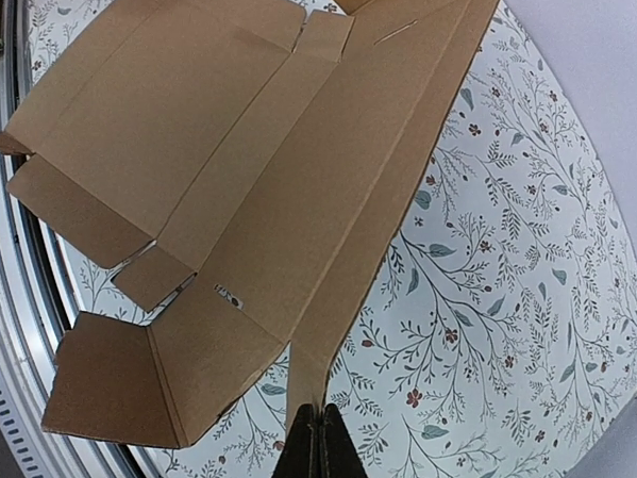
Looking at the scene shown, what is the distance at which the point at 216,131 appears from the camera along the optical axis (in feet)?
1.098

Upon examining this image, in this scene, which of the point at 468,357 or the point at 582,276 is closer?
the point at 468,357

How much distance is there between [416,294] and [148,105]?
1.099 feet

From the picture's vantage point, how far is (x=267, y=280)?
7.01 inches

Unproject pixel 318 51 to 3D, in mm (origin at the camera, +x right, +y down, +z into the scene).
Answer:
(0, -201, 355)

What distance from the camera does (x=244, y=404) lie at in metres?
0.309

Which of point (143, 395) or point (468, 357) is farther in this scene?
point (468, 357)

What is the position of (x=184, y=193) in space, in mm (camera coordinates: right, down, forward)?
(-125, -42, 321)

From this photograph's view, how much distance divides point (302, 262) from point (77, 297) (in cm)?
27.1

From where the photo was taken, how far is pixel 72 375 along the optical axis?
13.8 cm

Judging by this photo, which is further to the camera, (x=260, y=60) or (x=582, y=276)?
(x=582, y=276)

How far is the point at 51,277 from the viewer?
11.68 inches

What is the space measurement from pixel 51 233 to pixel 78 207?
59 mm

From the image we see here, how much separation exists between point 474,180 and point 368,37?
200 mm

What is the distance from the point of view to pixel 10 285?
27.8 cm

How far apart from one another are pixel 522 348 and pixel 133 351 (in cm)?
39.9

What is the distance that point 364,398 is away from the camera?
1.081ft

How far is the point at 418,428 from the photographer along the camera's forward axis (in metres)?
0.334

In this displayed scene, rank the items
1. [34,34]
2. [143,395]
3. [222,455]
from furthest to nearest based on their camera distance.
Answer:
[34,34] > [222,455] > [143,395]

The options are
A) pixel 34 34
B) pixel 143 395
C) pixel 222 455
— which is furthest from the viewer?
pixel 34 34

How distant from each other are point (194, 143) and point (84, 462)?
34.6 centimetres

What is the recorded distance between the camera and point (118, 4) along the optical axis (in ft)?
1.072

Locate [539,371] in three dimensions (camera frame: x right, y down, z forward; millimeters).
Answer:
(272, 163, 370)
